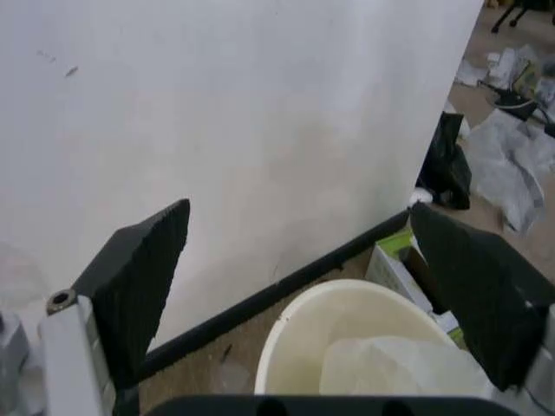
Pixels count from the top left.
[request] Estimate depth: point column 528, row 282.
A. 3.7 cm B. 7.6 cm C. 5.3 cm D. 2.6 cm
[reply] B
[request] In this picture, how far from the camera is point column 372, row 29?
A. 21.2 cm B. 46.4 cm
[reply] B
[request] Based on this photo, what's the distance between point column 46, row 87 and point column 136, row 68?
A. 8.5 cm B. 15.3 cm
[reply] A
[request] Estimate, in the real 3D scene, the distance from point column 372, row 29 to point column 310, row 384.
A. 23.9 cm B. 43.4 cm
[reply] B
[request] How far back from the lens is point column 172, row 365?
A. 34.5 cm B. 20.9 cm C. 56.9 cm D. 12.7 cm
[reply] C
